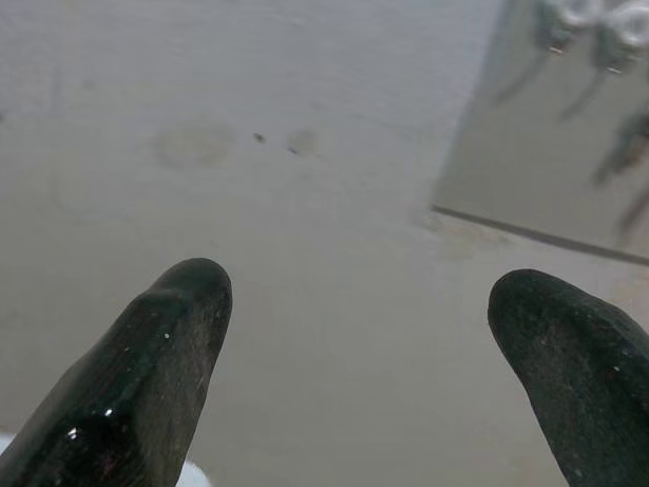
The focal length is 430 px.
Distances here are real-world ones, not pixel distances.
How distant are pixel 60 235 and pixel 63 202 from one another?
35 millimetres

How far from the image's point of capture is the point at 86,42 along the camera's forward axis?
1.224 ft

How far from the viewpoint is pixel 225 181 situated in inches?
16.53

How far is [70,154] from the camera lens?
16.04 inches

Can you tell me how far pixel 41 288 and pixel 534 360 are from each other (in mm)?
506

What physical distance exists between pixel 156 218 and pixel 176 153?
0.069 meters

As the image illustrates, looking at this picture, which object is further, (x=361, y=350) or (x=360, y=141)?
(x=361, y=350)

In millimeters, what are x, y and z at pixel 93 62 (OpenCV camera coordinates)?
(-201, -157, 379)

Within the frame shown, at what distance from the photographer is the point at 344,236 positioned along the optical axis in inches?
17.54

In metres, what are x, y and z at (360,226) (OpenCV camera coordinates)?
(0.038, -0.017, 0.443)

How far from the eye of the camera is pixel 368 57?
0.383 meters

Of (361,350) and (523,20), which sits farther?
(361,350)

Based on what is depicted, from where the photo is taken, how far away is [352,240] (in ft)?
1.470

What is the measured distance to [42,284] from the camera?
0.456m

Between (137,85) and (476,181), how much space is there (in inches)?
12.97

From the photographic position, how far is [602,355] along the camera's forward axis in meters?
0.066

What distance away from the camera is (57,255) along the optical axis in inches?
17.47

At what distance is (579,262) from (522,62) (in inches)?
8.78

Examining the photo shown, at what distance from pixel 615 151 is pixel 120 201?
484mm

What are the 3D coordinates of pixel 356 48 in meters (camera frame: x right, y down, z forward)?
(0.028, -0.173, 0.381)

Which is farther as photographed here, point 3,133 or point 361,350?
point 361,350
